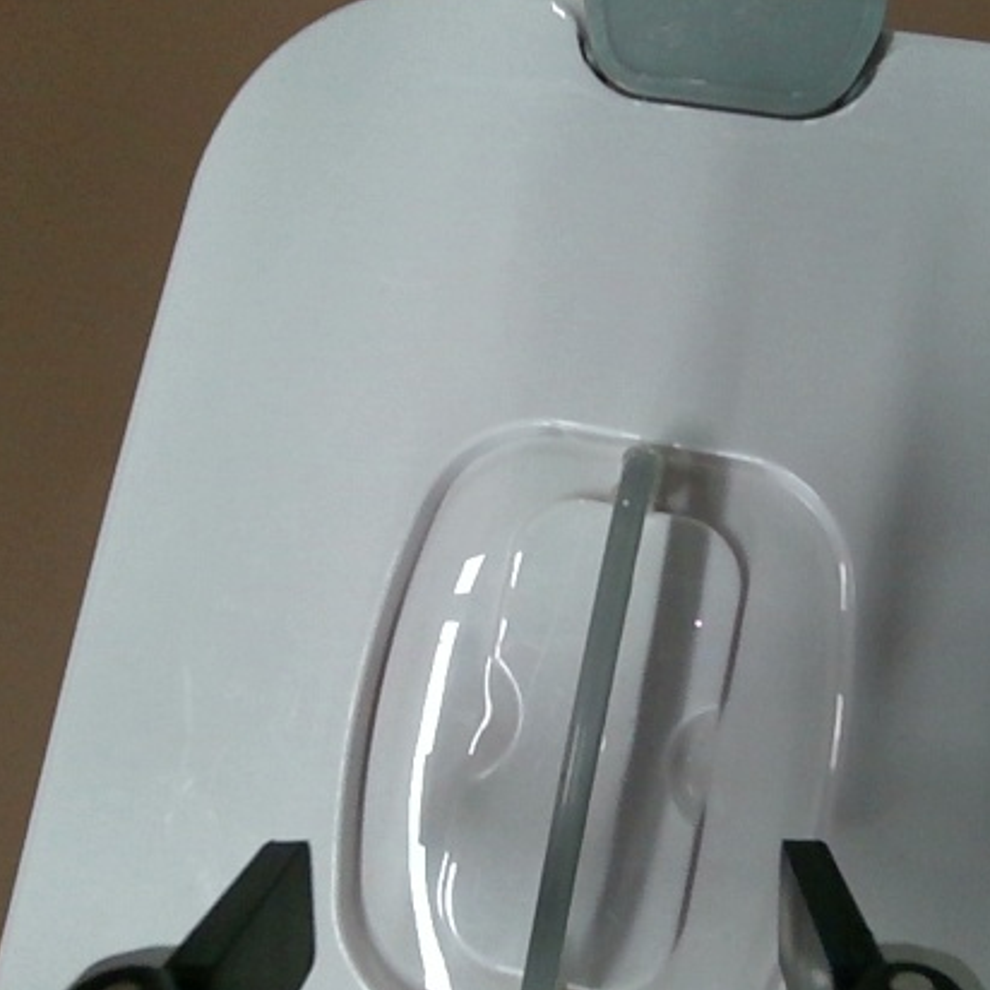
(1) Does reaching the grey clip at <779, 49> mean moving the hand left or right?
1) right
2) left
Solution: 1
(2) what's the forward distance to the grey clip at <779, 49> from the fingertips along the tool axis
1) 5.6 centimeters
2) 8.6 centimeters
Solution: 2
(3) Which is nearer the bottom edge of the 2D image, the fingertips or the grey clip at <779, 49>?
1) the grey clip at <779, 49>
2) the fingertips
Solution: 2
